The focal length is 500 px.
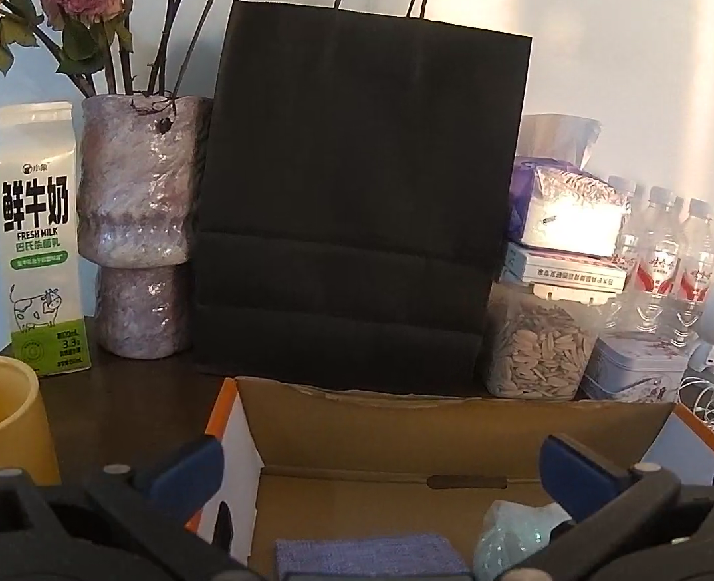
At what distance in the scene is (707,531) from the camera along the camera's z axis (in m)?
0.060

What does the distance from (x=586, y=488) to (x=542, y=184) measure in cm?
32.1

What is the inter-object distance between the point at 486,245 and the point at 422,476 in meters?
0.199

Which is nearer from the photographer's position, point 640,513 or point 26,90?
point 640,513

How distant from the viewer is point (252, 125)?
389 millimetres

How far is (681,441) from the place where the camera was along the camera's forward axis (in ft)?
1.001

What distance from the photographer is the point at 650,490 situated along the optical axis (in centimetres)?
7.8

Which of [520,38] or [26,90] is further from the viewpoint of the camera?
[26,90]

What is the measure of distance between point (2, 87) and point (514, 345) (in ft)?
2.143

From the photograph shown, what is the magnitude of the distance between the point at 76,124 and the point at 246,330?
248 mm

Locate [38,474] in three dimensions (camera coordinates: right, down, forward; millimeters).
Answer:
(-185, 102, 228)

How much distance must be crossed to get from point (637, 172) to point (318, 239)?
394mm

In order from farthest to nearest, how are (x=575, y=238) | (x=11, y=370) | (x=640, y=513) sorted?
(x=575, y=238)
(x=11, y=370)
(x=640, y=513)

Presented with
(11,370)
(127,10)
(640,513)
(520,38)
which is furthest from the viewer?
(520,38)

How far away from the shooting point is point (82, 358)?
40.5 centimetres

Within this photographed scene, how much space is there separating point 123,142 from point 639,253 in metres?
0.541

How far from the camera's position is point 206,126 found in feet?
1.348

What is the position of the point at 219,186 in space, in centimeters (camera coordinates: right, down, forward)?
(-11.6, -8.8, 40.2)

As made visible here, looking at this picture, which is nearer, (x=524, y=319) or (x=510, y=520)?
(x=510, y=520)

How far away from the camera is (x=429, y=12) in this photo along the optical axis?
0.459 m

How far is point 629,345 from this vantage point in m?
0.460

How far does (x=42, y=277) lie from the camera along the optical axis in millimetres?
361

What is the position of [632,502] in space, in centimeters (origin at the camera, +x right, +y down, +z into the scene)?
(5.0, 3.9, 7.5)
